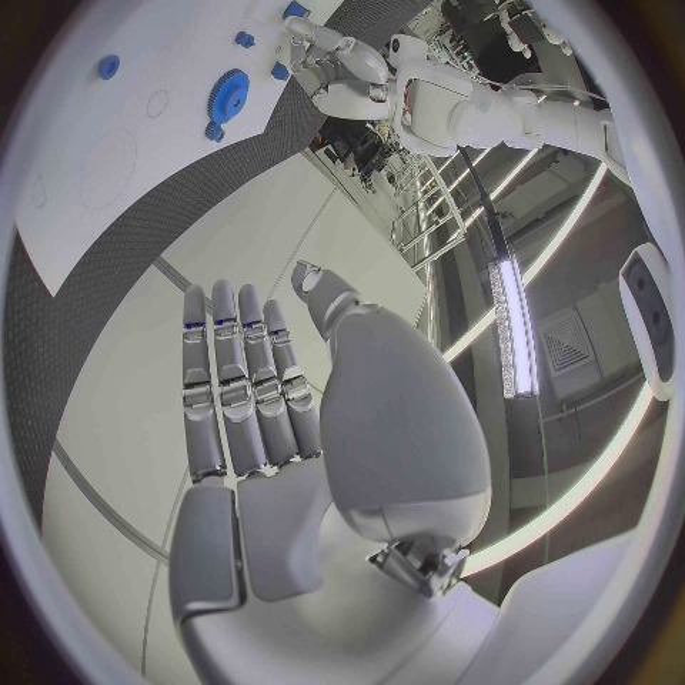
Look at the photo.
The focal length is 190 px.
distance from camera to the point at [471, 337]: 142 centimetres.
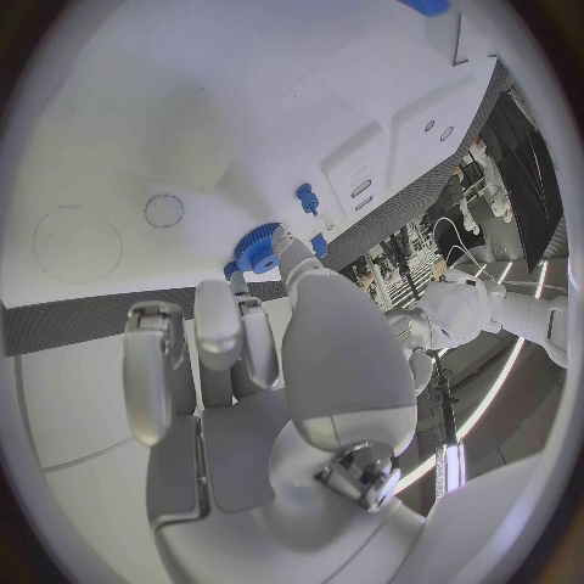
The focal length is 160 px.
distance from camera to the point at [245, 172]: 8 centimetres.
